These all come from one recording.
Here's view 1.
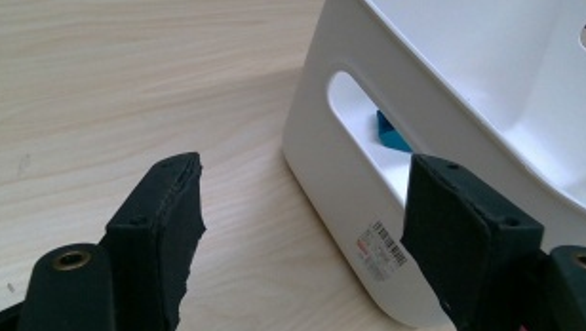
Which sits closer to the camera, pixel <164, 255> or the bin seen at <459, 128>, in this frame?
pixel <164, 255>

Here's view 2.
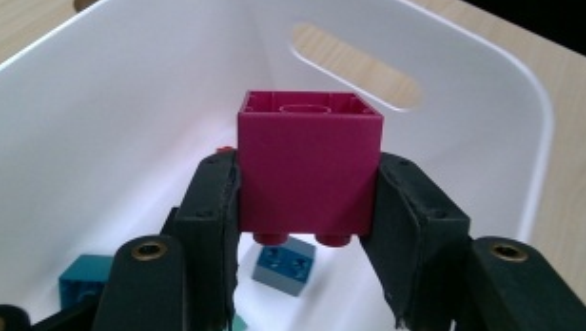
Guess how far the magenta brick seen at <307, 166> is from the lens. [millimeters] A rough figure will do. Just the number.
84

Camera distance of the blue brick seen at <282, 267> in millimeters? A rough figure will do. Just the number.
238

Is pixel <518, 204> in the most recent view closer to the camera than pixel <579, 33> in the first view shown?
yes

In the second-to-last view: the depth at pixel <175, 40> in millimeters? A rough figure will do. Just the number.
355

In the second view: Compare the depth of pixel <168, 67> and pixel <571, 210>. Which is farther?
pixel <571, 210>

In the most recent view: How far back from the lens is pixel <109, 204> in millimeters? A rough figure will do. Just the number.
247

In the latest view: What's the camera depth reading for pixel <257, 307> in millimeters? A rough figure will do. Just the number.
252

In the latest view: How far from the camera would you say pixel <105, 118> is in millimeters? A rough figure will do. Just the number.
205

